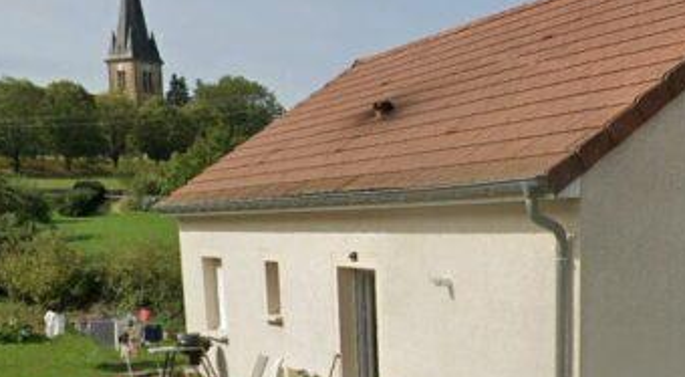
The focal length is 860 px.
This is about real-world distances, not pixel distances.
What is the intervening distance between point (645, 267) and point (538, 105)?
224 cm

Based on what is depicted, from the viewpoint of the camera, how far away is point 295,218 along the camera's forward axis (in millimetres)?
12261

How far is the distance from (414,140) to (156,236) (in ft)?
88.2

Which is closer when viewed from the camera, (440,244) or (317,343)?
(440,244)

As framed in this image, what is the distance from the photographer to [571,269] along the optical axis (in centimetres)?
704

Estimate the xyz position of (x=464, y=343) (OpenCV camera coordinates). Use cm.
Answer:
(123, 157, 857)

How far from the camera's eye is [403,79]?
14143 millimetres

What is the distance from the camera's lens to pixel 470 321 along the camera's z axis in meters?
8.46

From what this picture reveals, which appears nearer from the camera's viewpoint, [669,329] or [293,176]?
[669,329]

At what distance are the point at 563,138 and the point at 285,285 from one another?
627cm

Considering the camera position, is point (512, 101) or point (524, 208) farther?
point (512, 101)

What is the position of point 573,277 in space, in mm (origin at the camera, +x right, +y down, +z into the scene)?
(1937, 743, 7023)

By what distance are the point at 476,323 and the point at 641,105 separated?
2711 mm

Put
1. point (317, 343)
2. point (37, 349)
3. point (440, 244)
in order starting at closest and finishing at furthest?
point (440, 244) < point (317, 343) < point (37, 349)

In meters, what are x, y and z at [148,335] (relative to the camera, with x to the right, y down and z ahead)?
(-3.80, 2.98, 18.25)

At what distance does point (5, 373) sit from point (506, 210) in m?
12.5

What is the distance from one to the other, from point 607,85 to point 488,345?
2.75m

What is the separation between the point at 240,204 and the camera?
13540 mm

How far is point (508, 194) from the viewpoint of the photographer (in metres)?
7.35

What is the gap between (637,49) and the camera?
27.6ft

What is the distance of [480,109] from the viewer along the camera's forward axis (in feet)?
32.5

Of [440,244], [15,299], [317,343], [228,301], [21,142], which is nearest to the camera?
[440,244]

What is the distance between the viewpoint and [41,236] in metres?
31.4
